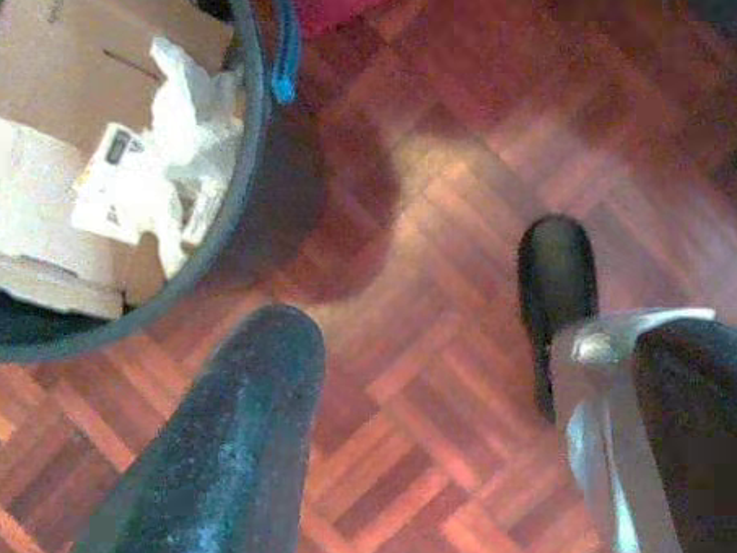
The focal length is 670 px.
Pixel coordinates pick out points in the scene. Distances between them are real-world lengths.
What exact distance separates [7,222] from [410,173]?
1.095ft

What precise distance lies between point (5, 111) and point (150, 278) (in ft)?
0.501

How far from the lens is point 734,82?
58.5 cm

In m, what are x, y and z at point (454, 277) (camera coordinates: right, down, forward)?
(0.083, 0.001, 0.634)

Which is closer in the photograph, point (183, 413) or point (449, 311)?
point (183, 413)

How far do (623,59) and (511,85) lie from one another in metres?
0.106

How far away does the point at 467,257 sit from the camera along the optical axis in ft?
2.071

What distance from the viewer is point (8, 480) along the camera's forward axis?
722 mm

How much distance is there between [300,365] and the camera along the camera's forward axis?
0.086 metres

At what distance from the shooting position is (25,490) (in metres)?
0.719

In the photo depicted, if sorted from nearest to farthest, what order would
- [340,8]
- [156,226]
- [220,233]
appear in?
[220,233] → [156,226] → [340,8]

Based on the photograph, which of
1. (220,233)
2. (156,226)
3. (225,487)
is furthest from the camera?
(156,226)

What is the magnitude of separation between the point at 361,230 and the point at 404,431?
201mm

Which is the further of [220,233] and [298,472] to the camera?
[220,233]

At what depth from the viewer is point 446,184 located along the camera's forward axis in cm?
63.3

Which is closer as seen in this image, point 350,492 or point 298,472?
point 298,472

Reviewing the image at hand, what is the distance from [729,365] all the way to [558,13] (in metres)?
0.610

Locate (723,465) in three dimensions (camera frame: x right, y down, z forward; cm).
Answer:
(4.0, 2.1, 7.0)

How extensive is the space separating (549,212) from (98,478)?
532 mm

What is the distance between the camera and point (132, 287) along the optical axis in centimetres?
51.7

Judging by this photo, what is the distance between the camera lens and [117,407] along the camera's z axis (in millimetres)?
697

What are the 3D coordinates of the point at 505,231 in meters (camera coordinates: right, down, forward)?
(0.130, -0.043, 0.625)

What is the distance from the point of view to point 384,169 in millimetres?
641
